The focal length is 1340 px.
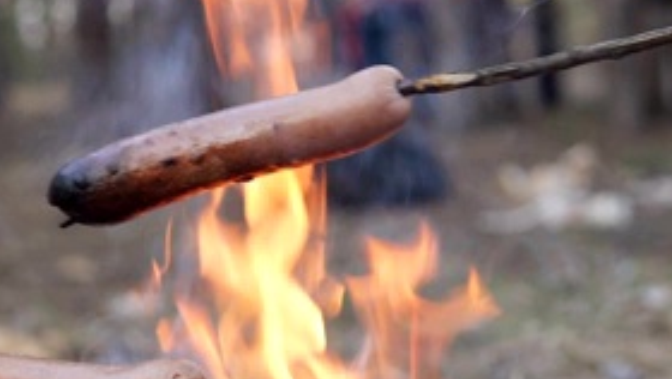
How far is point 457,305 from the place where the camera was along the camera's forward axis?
3031 millimetres

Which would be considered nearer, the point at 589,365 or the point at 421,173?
the point at 589,365

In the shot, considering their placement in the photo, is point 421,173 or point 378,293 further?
point 421,173

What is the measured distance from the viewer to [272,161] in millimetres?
1576

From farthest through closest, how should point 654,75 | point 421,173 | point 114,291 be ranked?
1. point 654,75
2. point 421,173
3. point 114,291

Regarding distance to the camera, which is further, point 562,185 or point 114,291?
point 562,185

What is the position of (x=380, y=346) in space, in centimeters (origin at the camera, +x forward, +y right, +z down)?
(277, 9, 33)

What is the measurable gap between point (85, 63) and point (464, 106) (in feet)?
12.5

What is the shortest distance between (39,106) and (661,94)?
9.63m

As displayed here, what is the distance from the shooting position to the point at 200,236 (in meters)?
2.43

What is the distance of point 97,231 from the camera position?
28.6ft

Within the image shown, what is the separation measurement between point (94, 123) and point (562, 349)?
659 cm

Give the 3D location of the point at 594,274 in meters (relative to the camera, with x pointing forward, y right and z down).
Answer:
(6.94, 1.35, 0.44)

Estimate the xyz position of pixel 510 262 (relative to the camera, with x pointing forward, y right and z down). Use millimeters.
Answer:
(7468, 976, 410)

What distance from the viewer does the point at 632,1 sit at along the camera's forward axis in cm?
1173

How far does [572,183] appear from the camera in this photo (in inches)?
406

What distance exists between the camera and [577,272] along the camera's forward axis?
6.95 m

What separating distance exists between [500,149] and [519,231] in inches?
152

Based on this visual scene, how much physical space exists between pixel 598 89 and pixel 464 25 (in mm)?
3603

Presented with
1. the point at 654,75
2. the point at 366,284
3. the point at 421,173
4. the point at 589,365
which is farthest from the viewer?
the point at 654,75

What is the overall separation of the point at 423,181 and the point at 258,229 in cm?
711

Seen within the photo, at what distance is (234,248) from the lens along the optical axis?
7.88 ft

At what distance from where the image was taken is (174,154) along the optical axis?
5.15ft
